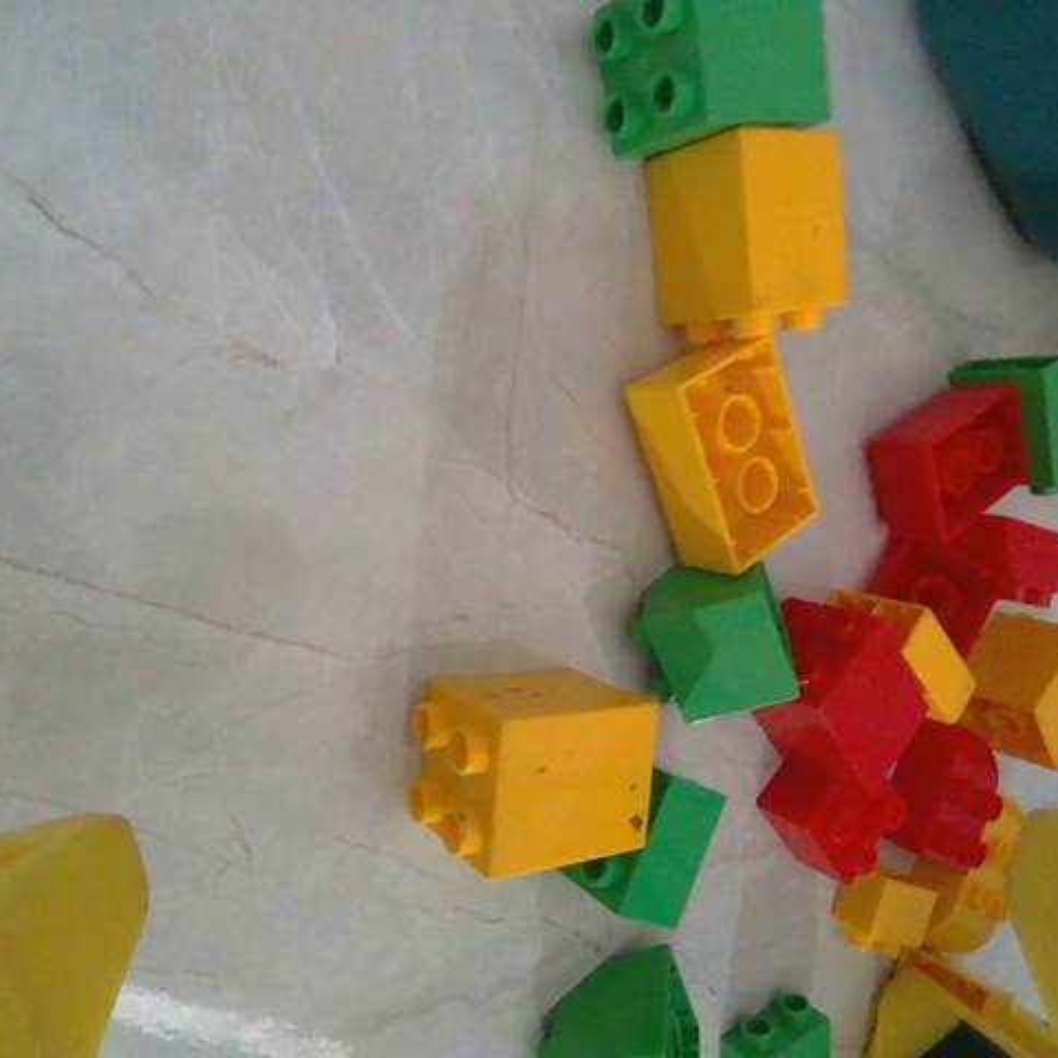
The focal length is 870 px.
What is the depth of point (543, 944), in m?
0.210
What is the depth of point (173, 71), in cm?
14.5
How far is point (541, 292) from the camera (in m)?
0.190
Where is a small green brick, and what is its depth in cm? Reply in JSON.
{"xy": [783, 1019], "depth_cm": 25.6}
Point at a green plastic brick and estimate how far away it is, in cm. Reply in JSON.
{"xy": [691, 67], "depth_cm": 17.2}
